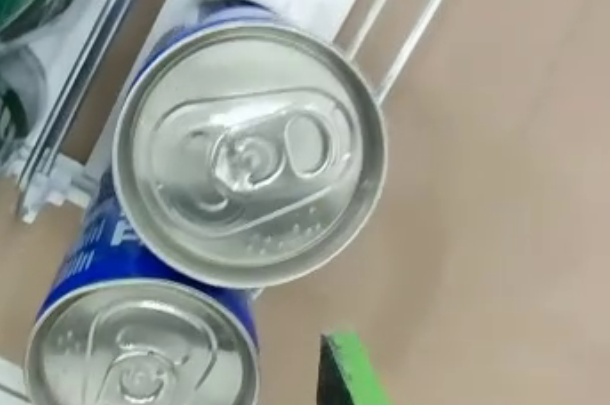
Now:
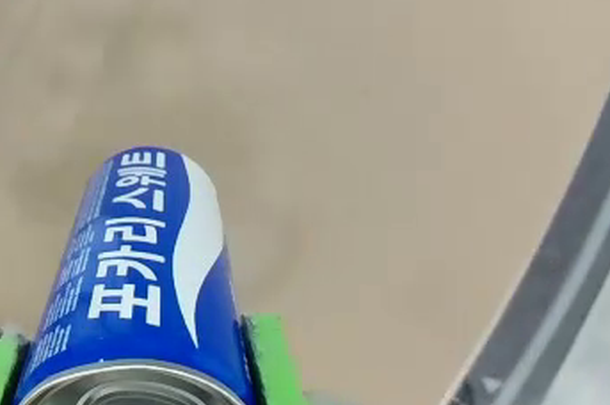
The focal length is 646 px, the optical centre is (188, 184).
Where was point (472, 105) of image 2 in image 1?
out of view
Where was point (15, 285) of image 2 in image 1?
out of view
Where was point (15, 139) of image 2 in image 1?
[370, 252]
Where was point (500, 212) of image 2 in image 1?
out of view
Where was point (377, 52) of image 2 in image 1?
out of view
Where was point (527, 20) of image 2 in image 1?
out of view
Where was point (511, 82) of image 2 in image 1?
out of view
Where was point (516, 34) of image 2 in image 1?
out of view
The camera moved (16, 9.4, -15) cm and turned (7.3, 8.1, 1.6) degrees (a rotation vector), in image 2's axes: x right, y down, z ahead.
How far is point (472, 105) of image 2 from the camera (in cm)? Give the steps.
Same point in image 1: out of view, so can't triangulate
Estimated depth ~ 46.7 cm
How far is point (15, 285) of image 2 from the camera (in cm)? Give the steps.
Same point in image 1: out of view, so can't triangulate
Estimated depth ~ 44.6 cm
